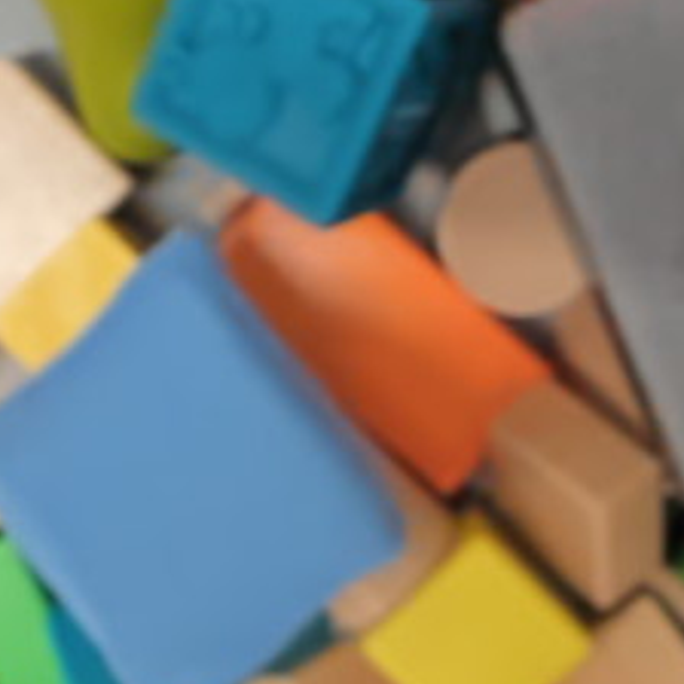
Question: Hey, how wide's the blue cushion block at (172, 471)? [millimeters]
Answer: Approximately 76 millimeters.

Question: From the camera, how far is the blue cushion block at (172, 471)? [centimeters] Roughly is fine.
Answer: Approximately 35 centimeters.

